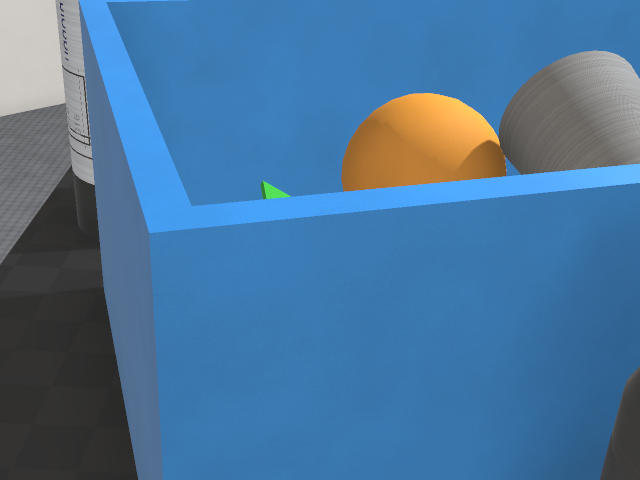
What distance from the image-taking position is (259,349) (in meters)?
0.231

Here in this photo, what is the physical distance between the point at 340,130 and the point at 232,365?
27.6cm

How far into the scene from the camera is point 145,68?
0.436 meters

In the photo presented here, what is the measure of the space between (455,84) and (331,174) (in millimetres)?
89

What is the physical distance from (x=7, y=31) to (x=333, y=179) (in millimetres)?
2663

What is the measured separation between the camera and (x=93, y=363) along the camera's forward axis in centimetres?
43.8

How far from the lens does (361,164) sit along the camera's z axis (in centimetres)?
38.9

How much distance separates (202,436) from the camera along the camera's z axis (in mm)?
239

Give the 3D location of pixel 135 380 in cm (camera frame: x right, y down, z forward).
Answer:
(-6.8, 5.2, 31.3)

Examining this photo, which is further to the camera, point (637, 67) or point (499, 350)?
point (637, 67)

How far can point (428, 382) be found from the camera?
256 millimetres

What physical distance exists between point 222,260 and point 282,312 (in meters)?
0.024

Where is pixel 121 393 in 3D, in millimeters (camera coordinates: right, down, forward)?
(-98, 75, 417)

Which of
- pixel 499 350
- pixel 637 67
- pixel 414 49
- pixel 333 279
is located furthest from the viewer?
pixel 637 67

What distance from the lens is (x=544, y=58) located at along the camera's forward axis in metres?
0.506

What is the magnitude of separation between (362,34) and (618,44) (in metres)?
0.168

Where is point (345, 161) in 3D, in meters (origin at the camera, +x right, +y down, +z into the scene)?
(0.012, -0.037, 0.404)

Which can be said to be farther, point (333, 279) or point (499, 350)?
point (499, 350)

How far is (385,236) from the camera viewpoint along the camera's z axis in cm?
22.6

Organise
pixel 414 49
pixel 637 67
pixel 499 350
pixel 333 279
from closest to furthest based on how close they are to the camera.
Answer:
pixel 333 279 → pixel 499 350 → pixel 414 49 → pixel 637 67

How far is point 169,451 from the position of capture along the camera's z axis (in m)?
0.238

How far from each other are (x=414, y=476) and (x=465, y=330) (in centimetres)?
5.6
